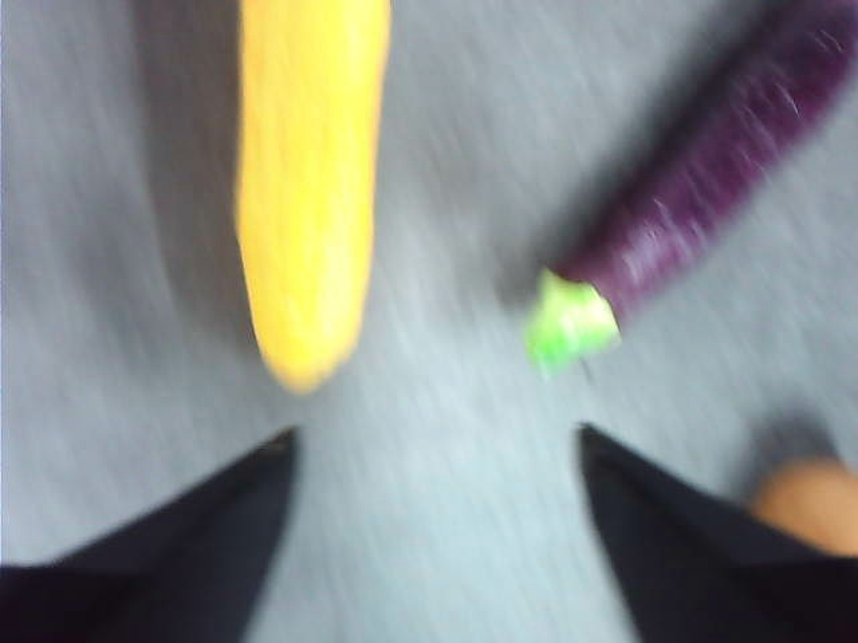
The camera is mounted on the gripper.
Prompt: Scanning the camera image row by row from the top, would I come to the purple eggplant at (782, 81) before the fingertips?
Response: Yes.

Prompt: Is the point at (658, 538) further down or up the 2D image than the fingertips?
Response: Down.

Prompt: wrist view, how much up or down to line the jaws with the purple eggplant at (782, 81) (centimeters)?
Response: Up by 7.6 centimeters.

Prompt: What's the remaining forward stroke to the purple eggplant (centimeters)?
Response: ~10.6 centimeters.

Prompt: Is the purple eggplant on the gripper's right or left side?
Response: Right.

